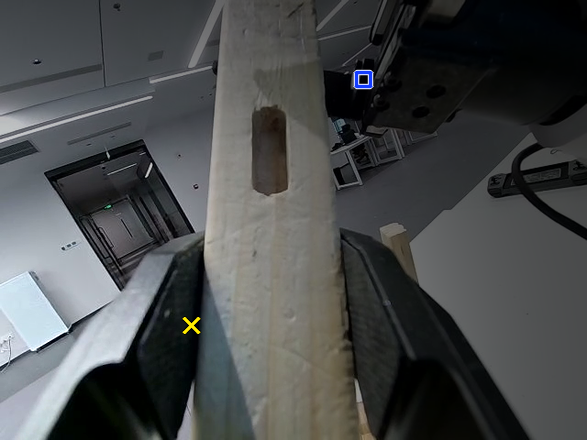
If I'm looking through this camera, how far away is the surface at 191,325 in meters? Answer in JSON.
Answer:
{"value_m": 0.068}
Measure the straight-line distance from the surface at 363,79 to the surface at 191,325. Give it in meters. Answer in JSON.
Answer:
{"value_m": 0.129}
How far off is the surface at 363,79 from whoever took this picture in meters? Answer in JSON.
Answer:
{"value_m": 0.132}
